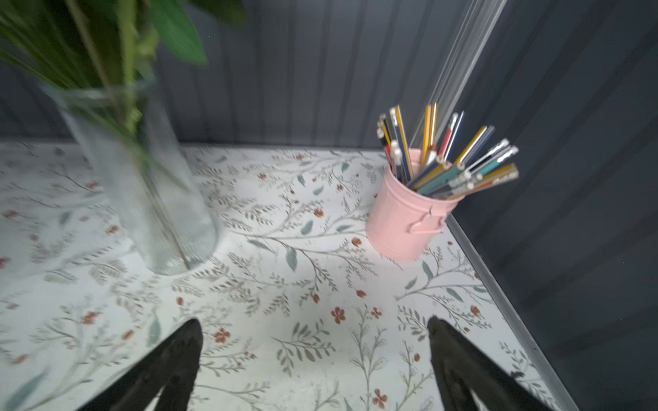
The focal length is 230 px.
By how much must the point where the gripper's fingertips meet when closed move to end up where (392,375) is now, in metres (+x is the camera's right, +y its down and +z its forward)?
(0.074, 0.114, 0.138)

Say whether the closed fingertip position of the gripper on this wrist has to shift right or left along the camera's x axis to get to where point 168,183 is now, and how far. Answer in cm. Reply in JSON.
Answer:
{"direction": "left", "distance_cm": 14.7}

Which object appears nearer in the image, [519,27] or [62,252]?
[62,252]

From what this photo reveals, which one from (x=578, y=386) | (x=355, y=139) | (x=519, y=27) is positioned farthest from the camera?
(x=355, y=139)

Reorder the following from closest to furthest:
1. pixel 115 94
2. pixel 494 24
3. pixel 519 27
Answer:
pixel 115 94, pixel 519 27, pixel 494 24

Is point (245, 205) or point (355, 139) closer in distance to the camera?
point (245, 205)

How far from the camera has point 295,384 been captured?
0.22 metres

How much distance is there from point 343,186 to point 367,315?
21.3 cm

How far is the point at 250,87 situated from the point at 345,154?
0.22 m

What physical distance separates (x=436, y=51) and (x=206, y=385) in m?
0.56

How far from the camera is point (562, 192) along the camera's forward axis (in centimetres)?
28.2

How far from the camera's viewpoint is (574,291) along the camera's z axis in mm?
272

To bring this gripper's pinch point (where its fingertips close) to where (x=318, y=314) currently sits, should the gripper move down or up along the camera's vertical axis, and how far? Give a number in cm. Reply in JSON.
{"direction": "down", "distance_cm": 7.0}

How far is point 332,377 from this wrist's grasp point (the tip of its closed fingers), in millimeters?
172

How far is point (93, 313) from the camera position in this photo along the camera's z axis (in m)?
0.24

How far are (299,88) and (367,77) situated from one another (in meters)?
0.13

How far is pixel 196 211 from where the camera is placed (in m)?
0.27

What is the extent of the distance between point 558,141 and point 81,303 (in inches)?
22.79

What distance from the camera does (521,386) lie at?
0.06 meters

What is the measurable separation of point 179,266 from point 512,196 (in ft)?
1.52

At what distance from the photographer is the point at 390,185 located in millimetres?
273

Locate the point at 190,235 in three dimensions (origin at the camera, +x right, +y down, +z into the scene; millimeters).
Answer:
(-149, 36, 268)

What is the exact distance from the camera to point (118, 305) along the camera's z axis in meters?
0.25

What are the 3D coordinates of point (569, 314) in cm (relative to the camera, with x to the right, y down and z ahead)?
(30.0, 12.5, 27.5)

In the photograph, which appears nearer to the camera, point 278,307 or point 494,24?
point 278,307

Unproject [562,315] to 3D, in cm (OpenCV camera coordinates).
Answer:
(29.9, 13.0, 28.2)

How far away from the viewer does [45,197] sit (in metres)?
0.33
